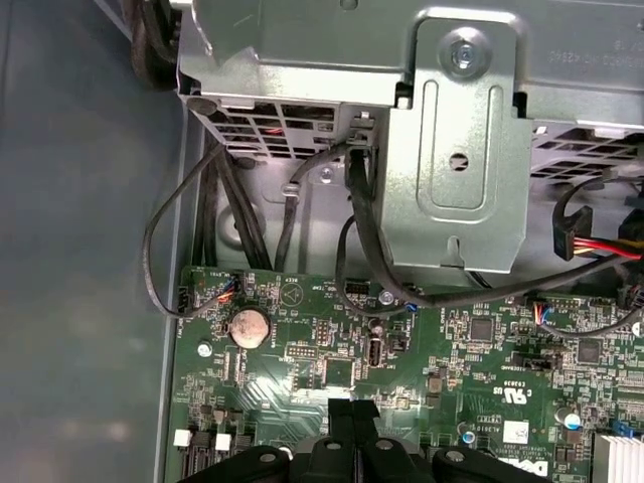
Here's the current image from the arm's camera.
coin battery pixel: (x=248, y=324)
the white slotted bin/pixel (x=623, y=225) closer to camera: not in the image
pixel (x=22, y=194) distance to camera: 102mm
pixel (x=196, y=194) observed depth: 227mm
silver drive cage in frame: yes
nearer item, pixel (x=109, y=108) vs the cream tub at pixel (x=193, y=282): not in view
